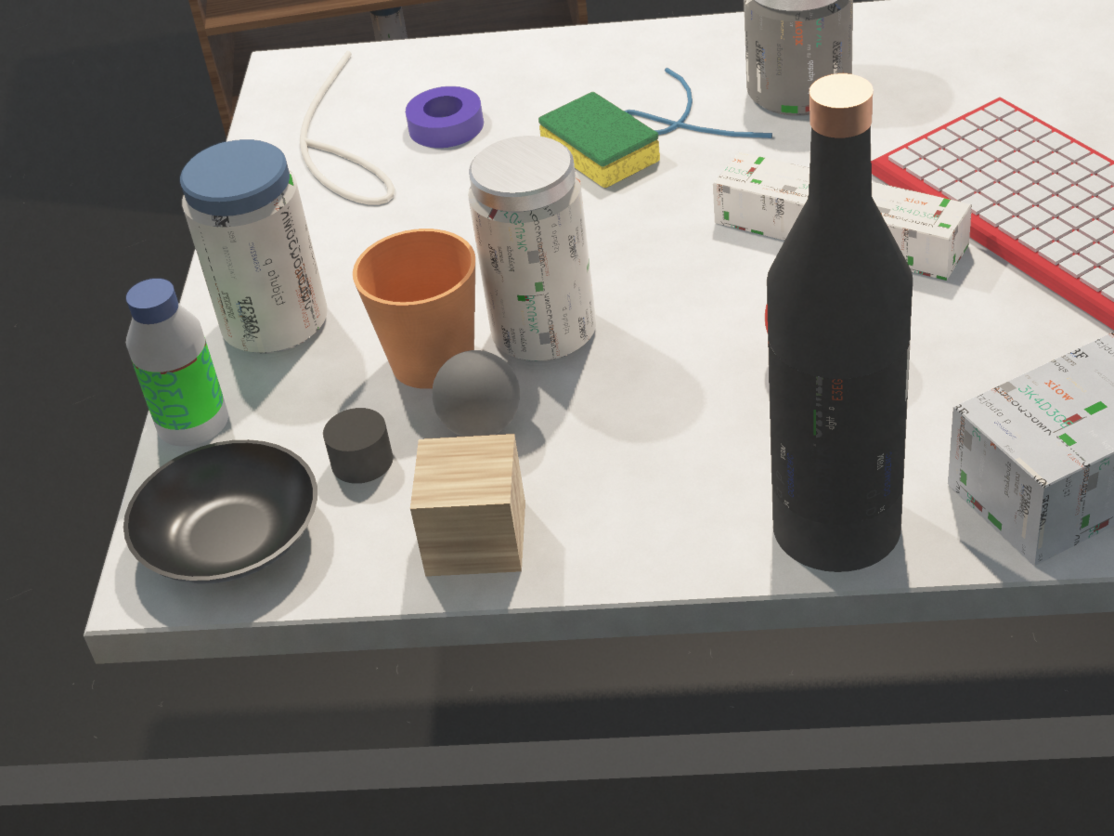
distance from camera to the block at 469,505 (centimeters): 99
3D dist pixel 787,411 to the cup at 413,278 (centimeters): 34
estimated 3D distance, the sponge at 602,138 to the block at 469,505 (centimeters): 42
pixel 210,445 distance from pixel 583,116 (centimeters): 42
